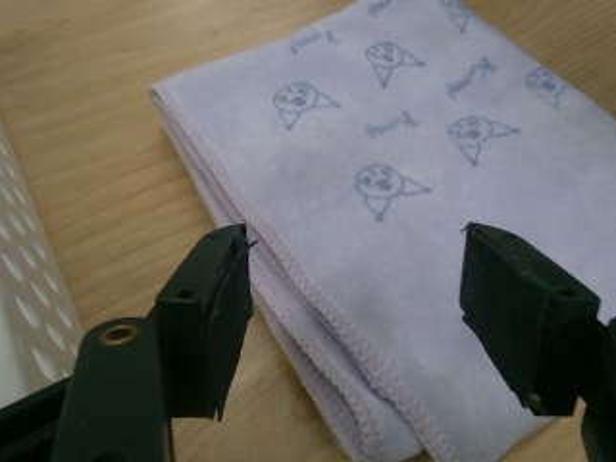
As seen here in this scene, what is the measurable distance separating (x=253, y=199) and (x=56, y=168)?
0.357 feet

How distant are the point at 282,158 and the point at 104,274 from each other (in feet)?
0.28

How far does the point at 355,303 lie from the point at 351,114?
3.58 inches

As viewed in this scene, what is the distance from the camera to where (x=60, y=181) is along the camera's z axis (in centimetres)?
19.3

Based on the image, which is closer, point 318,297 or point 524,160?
point 318,297

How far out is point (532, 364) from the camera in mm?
71

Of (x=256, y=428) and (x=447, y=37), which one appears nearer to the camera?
(x=256, y=428)

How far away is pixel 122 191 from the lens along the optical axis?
0.19 m

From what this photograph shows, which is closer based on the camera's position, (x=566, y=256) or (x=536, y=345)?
(x=536, y=345)

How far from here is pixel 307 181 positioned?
0.16 m

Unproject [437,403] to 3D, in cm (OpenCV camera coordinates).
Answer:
(3.7, 4.9, 11.8)

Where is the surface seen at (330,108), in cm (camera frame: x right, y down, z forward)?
(1.0, -5.4, 18.6)

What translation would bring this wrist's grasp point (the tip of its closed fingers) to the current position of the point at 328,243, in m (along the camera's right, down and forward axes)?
(-0.004, -0.003, 0.032)

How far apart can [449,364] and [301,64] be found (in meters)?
0.14

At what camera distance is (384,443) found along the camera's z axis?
110mm

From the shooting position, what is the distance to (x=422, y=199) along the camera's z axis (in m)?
0.16

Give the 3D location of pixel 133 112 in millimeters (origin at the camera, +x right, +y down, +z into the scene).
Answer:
(-91, -62, 220)

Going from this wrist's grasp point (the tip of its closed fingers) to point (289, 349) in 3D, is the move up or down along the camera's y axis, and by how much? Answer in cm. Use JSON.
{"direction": "down", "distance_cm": 3.0}

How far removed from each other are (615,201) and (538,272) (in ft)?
0.38

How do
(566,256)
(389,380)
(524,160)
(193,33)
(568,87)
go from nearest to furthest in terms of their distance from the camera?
(389,380) < (566,256) < (524,160) < (568,87) < (193,33)

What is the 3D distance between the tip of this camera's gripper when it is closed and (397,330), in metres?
0.03

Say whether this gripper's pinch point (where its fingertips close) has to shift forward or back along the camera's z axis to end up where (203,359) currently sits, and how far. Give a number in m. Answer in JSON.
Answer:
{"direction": "back", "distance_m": 0.044}

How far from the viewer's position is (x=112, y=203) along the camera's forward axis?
18.7 centimetres

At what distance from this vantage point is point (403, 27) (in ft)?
0.68

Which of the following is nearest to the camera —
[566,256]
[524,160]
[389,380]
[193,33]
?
[389,380]

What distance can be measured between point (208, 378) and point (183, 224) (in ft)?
0.39

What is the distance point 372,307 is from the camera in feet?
0.44
